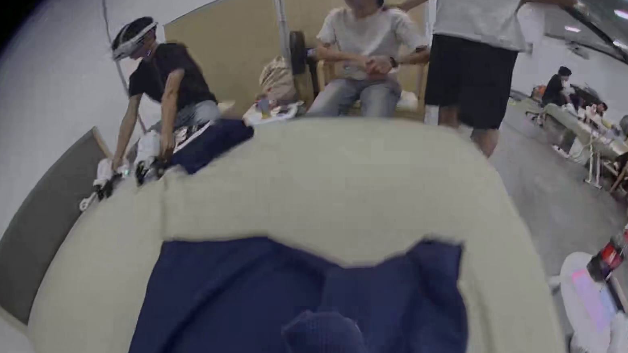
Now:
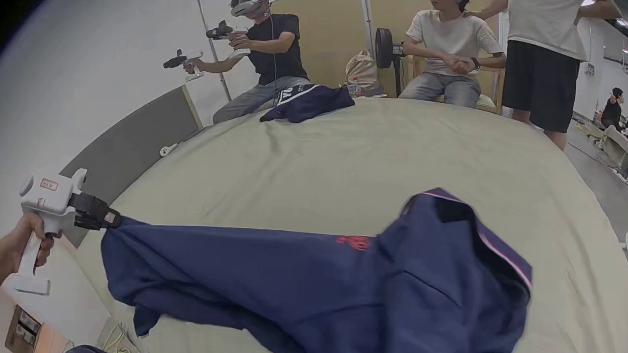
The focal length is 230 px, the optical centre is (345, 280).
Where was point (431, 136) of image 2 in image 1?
[322, 184]
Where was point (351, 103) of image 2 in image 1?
[250, 135]
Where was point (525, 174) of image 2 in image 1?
[431, 225]
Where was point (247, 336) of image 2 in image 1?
out of view
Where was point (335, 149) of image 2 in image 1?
[214, 226]
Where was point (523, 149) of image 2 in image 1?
[438, 175]
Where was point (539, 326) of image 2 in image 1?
out of view
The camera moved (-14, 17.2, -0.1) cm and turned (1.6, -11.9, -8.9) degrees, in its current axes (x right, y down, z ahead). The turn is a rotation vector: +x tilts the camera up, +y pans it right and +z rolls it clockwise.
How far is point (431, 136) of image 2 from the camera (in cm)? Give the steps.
Match in image 1: (322, 184)
Lens distortion: too large to triangulate
Depth ≈ 49.0 cm
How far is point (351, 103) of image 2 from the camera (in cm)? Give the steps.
Match in image 1: (250, 135)
Lens distortion: too large to triangulate
Depth ≈ 74.3 cm
